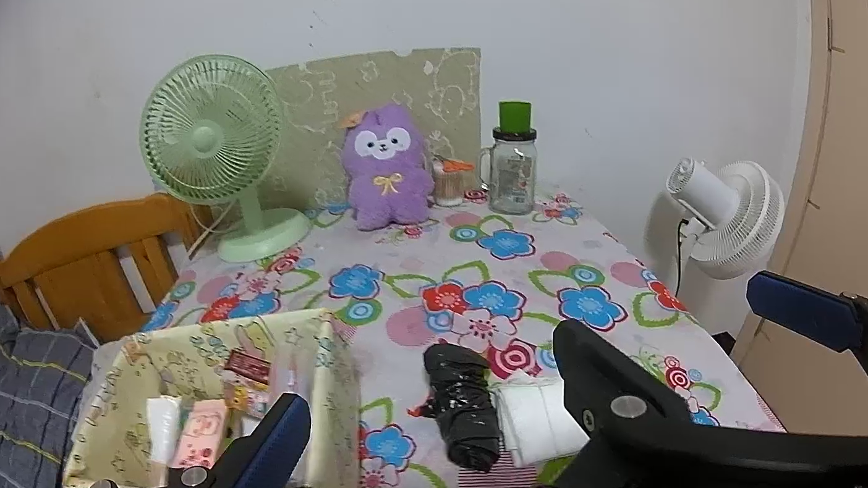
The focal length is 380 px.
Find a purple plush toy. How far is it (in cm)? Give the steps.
Pixel: (391, 187)
Edges: (348, 173), (424, 159)
Apparent size = √((424 - 348)² + (173 - 159)²) = 77 px
True size ≈ 12.7 cm
Distance = focal length · true size / apparent size = 380 · 12.7 / 77 = 62.7 cm
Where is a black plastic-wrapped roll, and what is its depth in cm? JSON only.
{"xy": [459, 401], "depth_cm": 28.6}
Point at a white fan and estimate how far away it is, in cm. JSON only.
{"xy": [737, 204], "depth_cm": 63.7}
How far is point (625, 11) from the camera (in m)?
0.567
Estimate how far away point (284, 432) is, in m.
0.092
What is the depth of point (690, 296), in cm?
106.3
